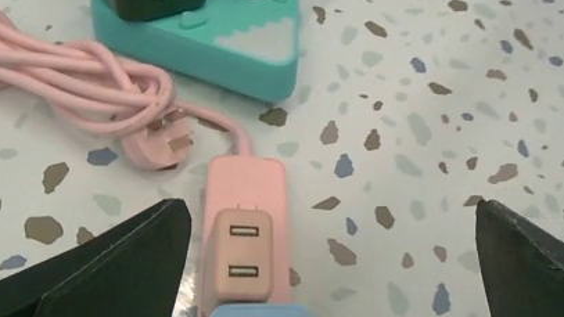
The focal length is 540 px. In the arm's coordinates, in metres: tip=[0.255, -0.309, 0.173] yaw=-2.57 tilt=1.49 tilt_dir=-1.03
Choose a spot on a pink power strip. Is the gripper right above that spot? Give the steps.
Pink power strip: pixel (243, 183)
Where the gripper would land: (274, 314)
Gap right in the image ≈ -0.017 m
Gap up in the image ≈ 0.081 m
Image right, in the arm's axes = (cos(yaw), sin(yaw)) = (cos(-2.57), sin(-2.57)) = (-0.841, -0.541)
Image up, in the arm's axes = (-sin(yaw), cos(yaw)) = (0.541, -0.841)
Move = gap right × image right + gap up × image up = -0.017 × (-0.841, -0.541) + 0.081 × (0.541, -0.841) = (0.058, -0.059) m
Goal = tip + move = (0.255, -0.309) + (0.058, -0.059) = (0.313, -0.368) m
Length of the move = √(0.058² + (-0.059)²) = 0.083 m
Lined up (within 0.02 m)? 0.083 ≥ 0.02, so no
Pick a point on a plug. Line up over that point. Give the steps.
Plug: pixel (155, 148)
Where the gripper would land: (274, 314)
Gap right in the image ≈ -0.066 m
Gap up in the image ≈ 0.098 m
Image right, in the arm's axes = (cos(yaw), sin(yaw)) = (cos(-2.57), sin(-2.57)) = (-0.841, -0.541)
Image up, in the arm's axes = (-sin(yaw), cos(yaw)) = (0.541, -0.841)
Move = gap right × image right + gap up × image up = -0.066 × (-0.841, -0.541) + 0.098 × (0.541, -0.841) = (0.109, -0.047) m
Goal = tip + move = (0.255, -0.309) + (0.109, -0.047) = (0.364, -0.356) m
Length of the move = √(0.109² + (-0.047)²) = 0.119 m
Lined up already (within 0.02 m)? 0.119 ≥ 0.02, so no
